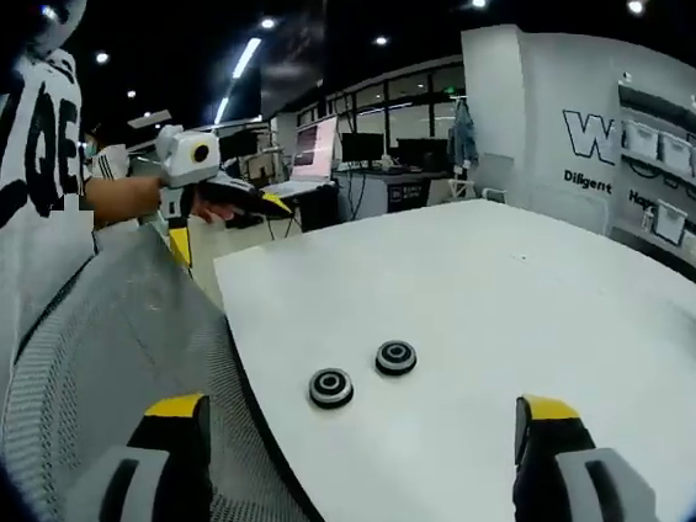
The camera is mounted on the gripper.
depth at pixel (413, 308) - 0.38 m
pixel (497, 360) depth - 0.27 m
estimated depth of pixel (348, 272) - 0.48 m
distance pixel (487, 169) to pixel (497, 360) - 2.43 m
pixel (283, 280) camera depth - 0.46 m
